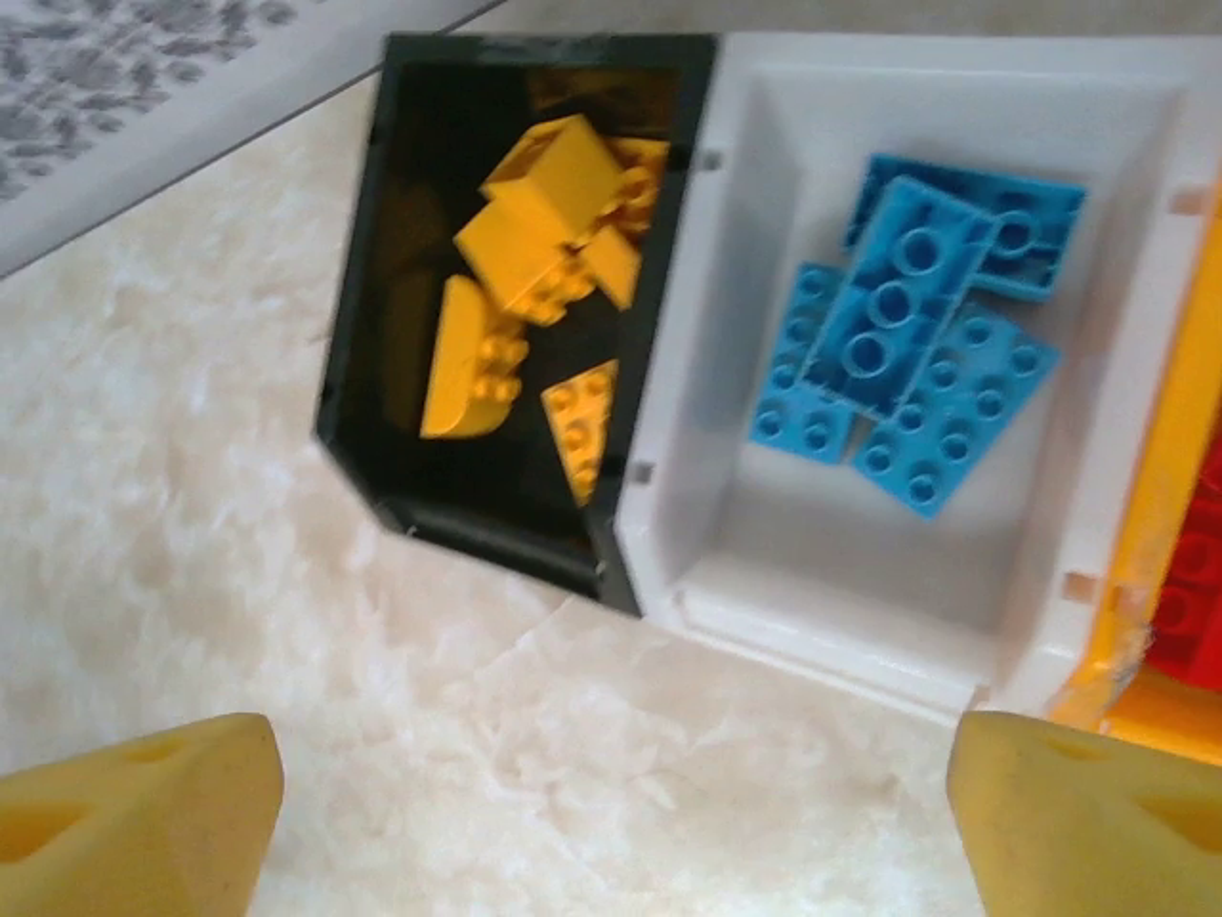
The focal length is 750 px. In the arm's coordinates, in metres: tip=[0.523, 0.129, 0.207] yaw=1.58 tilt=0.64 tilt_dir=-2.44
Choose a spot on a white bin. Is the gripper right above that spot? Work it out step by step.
White bin: pixel (804, 535)
Spot straight below the gripper: (843, 579)
Gap right in the picture: about -0.013 m
Gap up in the picture: about 0.015 m
Picture right, in the arm's axes = (cos(yaw), sin(yaw)) = (cos(1.58), sin(1.58)) = (-0.009, 1.000)
Picture up, in the arm's axes = (-sin(yaw), cos(yaw)) = (-1.000, -0.009)
Move = gap right * picture right + gap up * picture up = -0.013 * (-0.009, 1.000) + 0.015 * (-1.000, -0.009) = (-0.015, -0.013) m
Target = tip + move = (0.523, 0.129) + (-0.015, -0.013) = (0.508, 0.116) m
Distance to move = sqrt((-0.015)^2 + (-0.013)^2) = 0.01985 m
Lined up (within 0.02 m)? 0.01985 < 0.02, so yes
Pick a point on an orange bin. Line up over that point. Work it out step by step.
Orange bin: pixel (1156, 438)
Spot straight below the gripper: (843, 579)
Gap right in the picture: about 0.079 m
Gap up in the picture: about 0.043 m
Picture right, in the arm's axes = (cos(yaw), sin(yaw)) = (cos(1.58), sin(1.58)) = (-0.009, 1.000)
Picture up, in the arm's axes = (-sin(yaw), cos(yaw)) = (-1.000, -0.009)
Move = gap right * picture right + gap up * picture up = 0.079 * (-0.009, 1.000) + 0.043 * (-1.000, -0.009) = (-0.044, 0.079) m
Target = tip + move = (0.523, 0.129) + (-0.044, 0.079) = (0.479, 0.208) m
Distance to move = sqrt((-0.044)^2 + 0.079^2) = 0.090 m
Lined up already (within 0.02 m)? 0.090 >= 0.02, so no
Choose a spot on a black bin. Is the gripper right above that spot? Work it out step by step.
Black bin: pixel (409, 209)
Spot straight below the gripper: (843, 579)
Gap right in the picture: about -0.140 m
Gap up in the picture: about 0.133 m
Picture right, in the arm's axes = (cos(yaw), sin(yaw)) = (cos(1.58), sin(1.58)) = (-0.009, 1.000)
Picture up, in the arm's axes = (-sin(yaw), cos(yaw)) = (-1.000, -0.009)
Move = gap right * picture right + gap up * picture up = -0.140 * (-0.009, 1.000) + 0.133 * (-1.000, -0.009) = (-0.132, -0.141) m
Target = tip + move = (0.523, 0.129) + (-0.132, -0.141) = (0.391, -0.012) m
Distance to move = sqrt((-0.132)^2 + (-0.141)^2) = 0.193 m
Lined up (within 0.02 m)? 0.193 >= 0.02, so no
